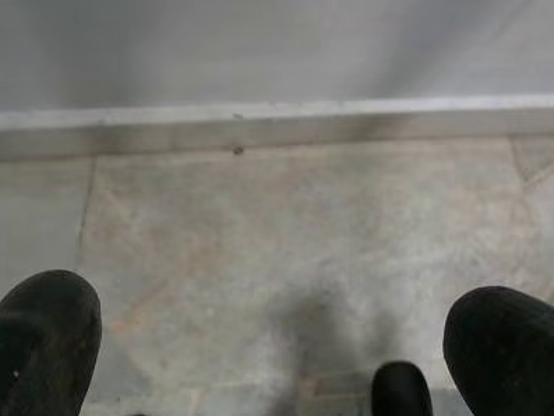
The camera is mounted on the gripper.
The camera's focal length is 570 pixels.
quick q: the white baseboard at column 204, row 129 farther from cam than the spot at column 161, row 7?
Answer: yep
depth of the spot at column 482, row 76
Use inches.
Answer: Depth: 25.5 inches.
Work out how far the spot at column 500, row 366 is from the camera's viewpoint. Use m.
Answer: 0.086 metres or so.
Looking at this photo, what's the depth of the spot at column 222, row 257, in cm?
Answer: Looks like 68.8 centimetres.
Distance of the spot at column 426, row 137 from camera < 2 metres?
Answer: yep
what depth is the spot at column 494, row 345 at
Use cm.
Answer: The depth is 8.8 centimetres.
